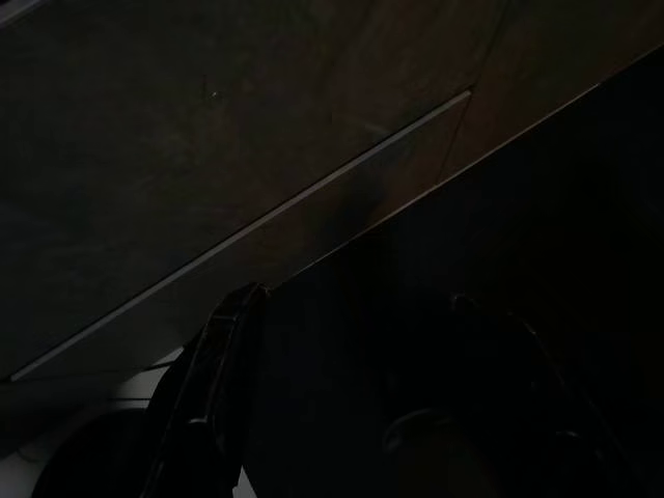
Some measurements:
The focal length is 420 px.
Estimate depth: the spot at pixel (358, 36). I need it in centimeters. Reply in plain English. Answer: The spot at pixel (358, 36) appears at a camera distance of 23.8 centimeters.
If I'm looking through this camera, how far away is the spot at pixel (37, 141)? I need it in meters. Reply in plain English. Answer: The distance from the camera to the spot at pixel (37, 141) is 0.173 meters.
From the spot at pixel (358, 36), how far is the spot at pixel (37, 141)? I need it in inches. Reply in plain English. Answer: A string stretched from the spot at pixel (358, 36) to the spot at pixel (37, 141) would measure 6.6 inches.
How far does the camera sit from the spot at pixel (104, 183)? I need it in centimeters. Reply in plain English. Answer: The spot at pixel (104, 183) is at a depth of 21.7 centimeters.
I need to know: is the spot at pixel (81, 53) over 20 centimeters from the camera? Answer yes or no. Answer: no
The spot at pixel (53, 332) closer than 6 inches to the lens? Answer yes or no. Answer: no
